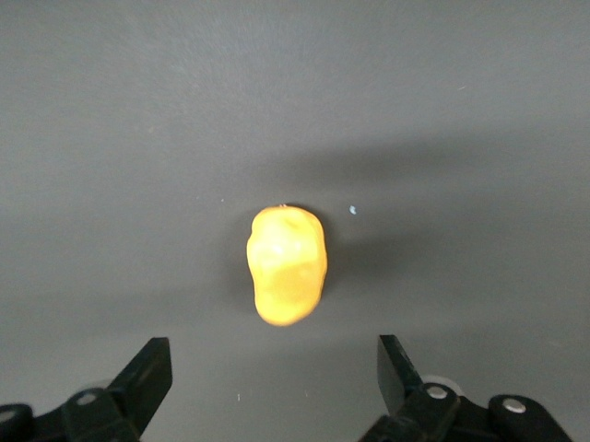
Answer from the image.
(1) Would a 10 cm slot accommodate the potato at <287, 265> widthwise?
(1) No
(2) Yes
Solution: (2)
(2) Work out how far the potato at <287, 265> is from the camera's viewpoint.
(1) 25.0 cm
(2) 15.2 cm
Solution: (1)
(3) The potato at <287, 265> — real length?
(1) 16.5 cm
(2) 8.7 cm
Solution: (2)
